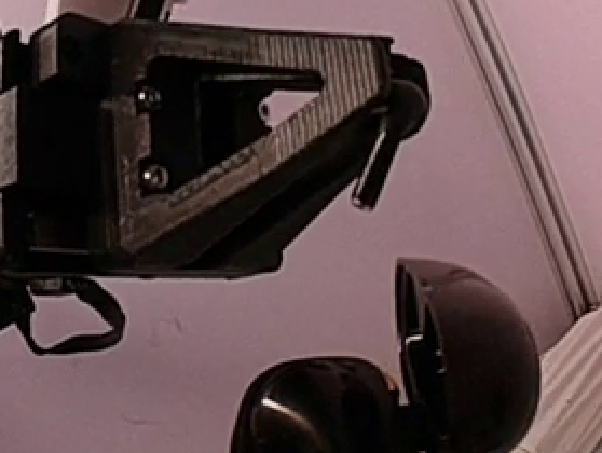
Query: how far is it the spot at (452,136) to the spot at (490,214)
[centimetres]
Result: 10.3 centimetres.
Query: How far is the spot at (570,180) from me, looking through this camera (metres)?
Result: 0.802 metres.
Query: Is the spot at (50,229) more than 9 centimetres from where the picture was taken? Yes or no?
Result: Yes.
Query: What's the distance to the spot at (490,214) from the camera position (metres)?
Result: 0.836 metres.
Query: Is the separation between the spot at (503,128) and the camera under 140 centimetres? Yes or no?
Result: Yes.
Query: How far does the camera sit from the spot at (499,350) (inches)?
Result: 3.2 inches.
